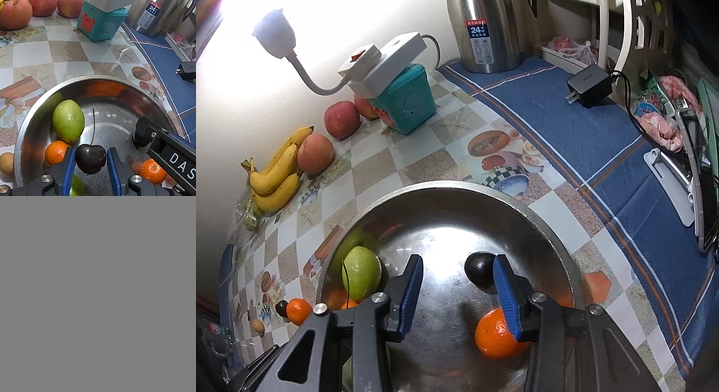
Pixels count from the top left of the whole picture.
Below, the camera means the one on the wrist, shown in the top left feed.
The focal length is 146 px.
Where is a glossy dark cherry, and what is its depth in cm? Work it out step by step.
Location: (90, 158)
Edge pixels: (90, 143), (90, 175)
Size in the image = 175 - 143 = 32 px
Physical size ≈ 2.7 cm
Depth = focal length · physical size / size in the image = 146 · 2.7 / 32 = 12.3 cm
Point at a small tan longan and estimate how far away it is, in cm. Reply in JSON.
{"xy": [6, 160], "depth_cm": 13.1}
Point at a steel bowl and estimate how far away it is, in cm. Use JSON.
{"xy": [30, 126], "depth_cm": 14.8}
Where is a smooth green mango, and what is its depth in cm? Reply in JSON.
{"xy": [68, 120], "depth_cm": 16.1}
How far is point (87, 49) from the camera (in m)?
0.273
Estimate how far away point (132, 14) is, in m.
0.378
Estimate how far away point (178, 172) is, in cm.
6.8
